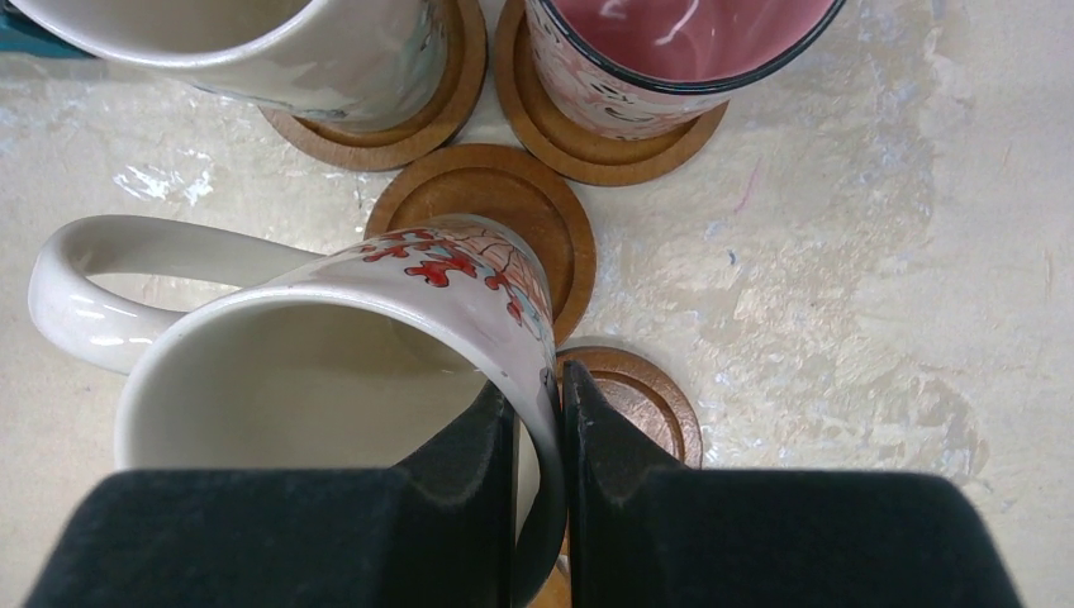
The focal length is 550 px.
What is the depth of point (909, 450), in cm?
28.9
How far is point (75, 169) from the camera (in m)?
0.257
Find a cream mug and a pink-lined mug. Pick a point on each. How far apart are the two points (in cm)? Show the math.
Cream mug: at (322, 367), depth ≈ 17.2 cm
Pink-lined mug: at (725, 43), depth ≈ 22.7 cm
Difference across the image ≈ 19.4 cm
Depth difference = 22.7 - 17.2 = 5.5 cm
Straight-line distance = √(difference across the image² + depth difference²) = √(19.4² + 5.5²) = 20.2 cm
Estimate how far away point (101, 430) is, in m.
0.278
